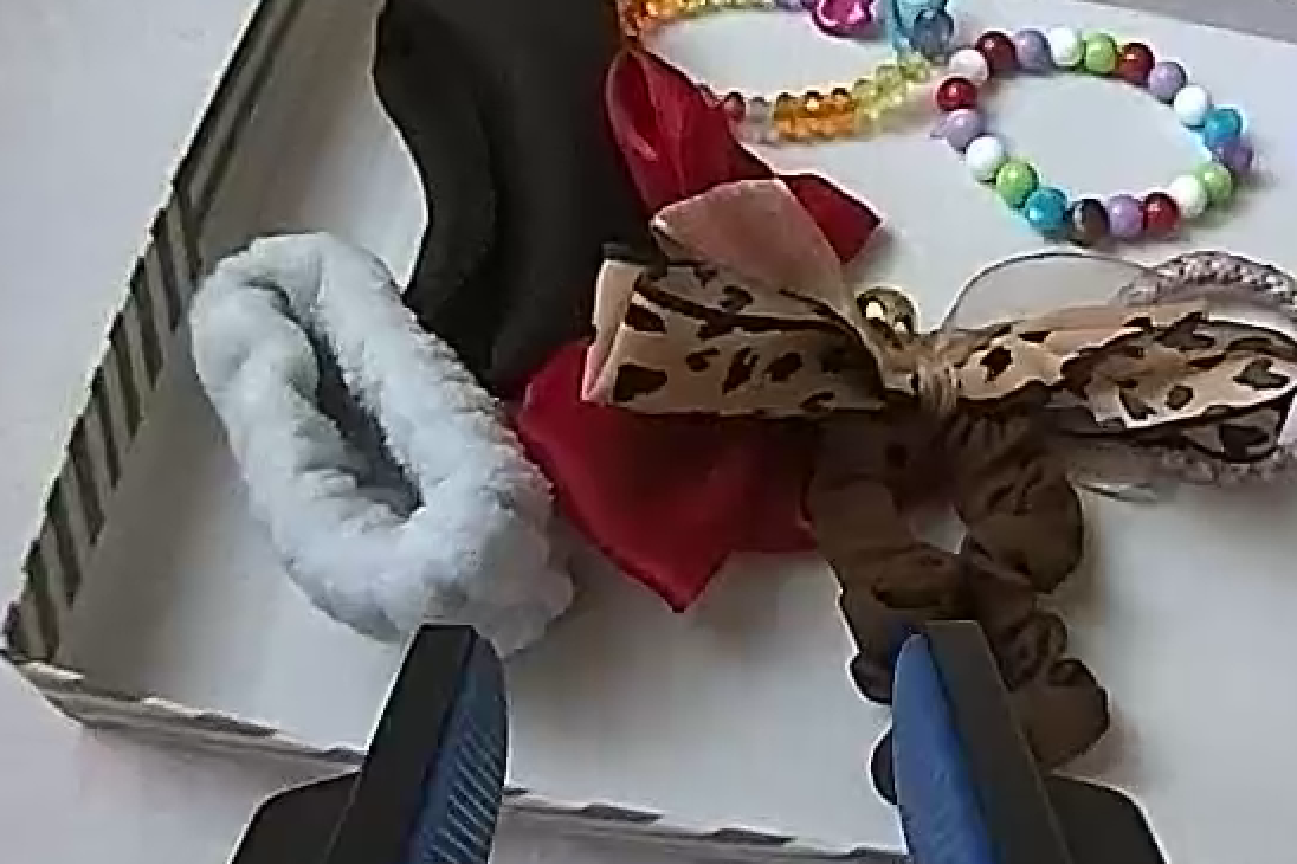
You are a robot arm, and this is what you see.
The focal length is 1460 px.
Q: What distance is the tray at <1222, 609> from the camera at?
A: Around 27 centimeters.
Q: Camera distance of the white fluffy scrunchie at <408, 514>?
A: I'd say 23 centimeters.
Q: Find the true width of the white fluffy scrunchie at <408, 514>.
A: It measures about 4 centimeters.
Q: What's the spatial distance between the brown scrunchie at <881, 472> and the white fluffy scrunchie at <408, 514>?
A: 8 centimeters
